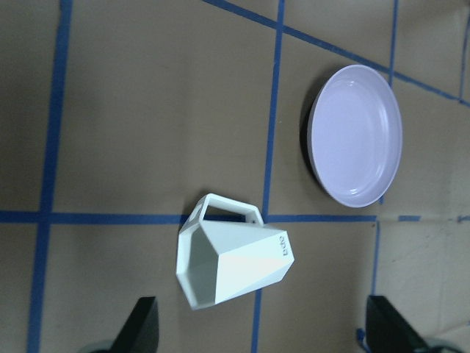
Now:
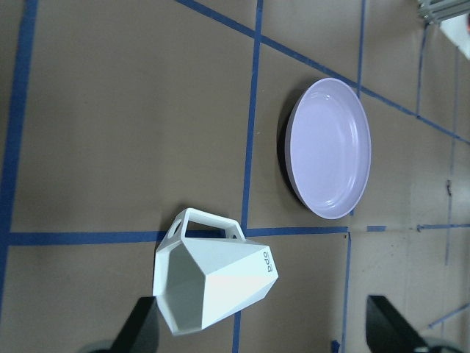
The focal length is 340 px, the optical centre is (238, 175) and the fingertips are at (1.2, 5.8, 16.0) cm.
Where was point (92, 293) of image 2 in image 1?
[121, 268]
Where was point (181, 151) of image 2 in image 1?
[203, 141]
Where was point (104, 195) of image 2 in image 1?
[133, 182]
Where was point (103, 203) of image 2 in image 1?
[132, 189]
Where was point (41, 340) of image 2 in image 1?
[78, 304]
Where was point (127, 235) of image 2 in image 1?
[153, 217]
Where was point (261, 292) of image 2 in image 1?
[278, 274]
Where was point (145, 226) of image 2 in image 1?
[170, 210]
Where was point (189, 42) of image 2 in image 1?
[211, 37]
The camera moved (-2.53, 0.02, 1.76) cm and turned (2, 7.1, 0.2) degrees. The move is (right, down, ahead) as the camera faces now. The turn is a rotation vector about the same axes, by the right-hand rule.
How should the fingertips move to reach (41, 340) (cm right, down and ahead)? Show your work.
In image 1: (78, 304)
Lens distortion: small
With the camera's turn undone = (78, 304) rotated by (-2, -7.1, -0.2) degrees = (21, 328)
Parallax in x = 21 − 41 = -20 px
Pixels from centre = 21 − 238 = -217 px
Depth = (focal length × move right − pixels from centre × move ahead) ÷ parallax = (340 × (-2.53) − (-217) × 1.76) ÷ (-20) = (-860.2 − (-381.92)) ÷ (-20) = -478.28 ÷ (-20) = 23.9 cm
Right of the camera = (x − centre x) × depth ÷ focal length = (41 − 238) × 23.9 ÷ 340 = -13.8 cm
Down from the camera = (y − centre y) × depth ÷ focal length = (340 − 175) × 23.9 ÷ 340 = 11.6 cm
From the fingertips = (right, down, depth) − fingertips = (-13.8, 11.6, 23.9) − (1.2, 5.8, 16.0) = (-15.0, 5.8, 7.9) cm
Between the fingers? no
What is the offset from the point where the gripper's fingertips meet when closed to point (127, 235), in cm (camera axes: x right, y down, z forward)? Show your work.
In image 1: (153, 217)
Lens distortion: small
With the camera's turn undone = (153, 217) rotated by (-2, -7.1, -0.2) degrees = (106, 231)
Parallax in x = 106 − 127 = -21 px
Pixels from centre = 106 − 238 = -132 px
Depth = (focal length × move right − pixels from centre × move ahead) ÷ parallax = (340 × (-2.53) − (-132) × 1.76) ÷ (-21) = (-860.2 − (-232.32)) ÷ (-21) = -627.88 ÷ (-21) = 29.9 cm
Right of the camera = (x − centre x) × depth ÷ focal length = (127 − 238) × 29.9 ÷ 340 = -9.8 cm
Down from the camera = (y − centre y) × depth ÷ focal length = (235 − 175) × 29.9 ÷ 340 = 5.3 cm
From the fingertips = (right, down, depth) − fingertips = (-9.8, 5.3, 29.9) − (1.2, 5.8, 16.0) = (-11.0, -0.5, 13.9) cm
Between the fingers? no
